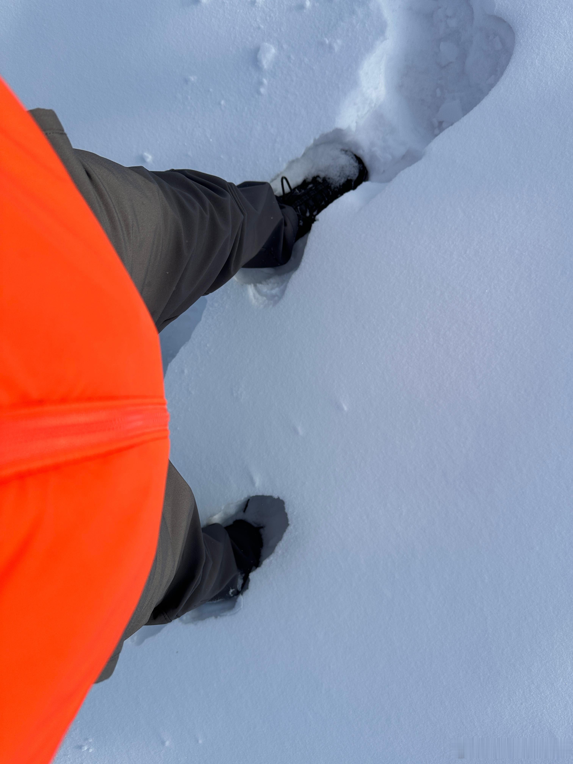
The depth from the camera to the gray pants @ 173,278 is 41 in.
